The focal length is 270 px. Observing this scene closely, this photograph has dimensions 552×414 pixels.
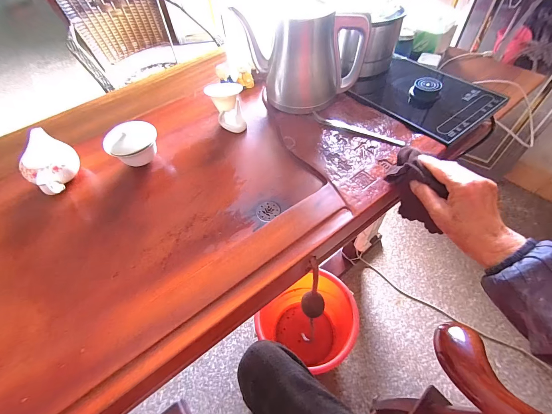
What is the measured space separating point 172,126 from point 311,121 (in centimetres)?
27.0

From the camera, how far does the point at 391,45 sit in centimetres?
56.1

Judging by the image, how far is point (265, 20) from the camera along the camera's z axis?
5.272 ft

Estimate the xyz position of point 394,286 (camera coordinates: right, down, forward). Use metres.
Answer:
(0.489, 0.328, 1.117)

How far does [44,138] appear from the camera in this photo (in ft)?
1.44

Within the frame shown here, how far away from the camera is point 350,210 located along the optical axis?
1.276 feet

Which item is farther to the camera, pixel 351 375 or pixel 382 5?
pixel 382 5

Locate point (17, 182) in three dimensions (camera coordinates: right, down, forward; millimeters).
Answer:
(-416, -40, 438)

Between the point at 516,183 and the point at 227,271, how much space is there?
5.530ft

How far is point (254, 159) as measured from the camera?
18.76 inches

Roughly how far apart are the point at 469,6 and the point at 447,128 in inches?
38.75

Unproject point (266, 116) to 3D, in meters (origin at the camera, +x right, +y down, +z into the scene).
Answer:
(-0.019, -0.180, 0.542)

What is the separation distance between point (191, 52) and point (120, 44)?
344 mm

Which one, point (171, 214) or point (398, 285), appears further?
point (398, 285)

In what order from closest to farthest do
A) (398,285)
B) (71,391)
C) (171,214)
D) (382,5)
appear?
(71,391) < (171,214) < (398,285) < (382,5)

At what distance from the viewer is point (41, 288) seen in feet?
1.19

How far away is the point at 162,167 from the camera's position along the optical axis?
0.48 meters

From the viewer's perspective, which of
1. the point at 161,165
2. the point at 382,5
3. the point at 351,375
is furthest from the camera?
the point at 382,5

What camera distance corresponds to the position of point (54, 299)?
35.2 cm

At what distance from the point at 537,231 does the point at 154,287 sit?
1762 millimetres

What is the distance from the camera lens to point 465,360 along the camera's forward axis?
36.3 centimetres

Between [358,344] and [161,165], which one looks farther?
[358,344]

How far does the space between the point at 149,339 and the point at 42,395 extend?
112 mm
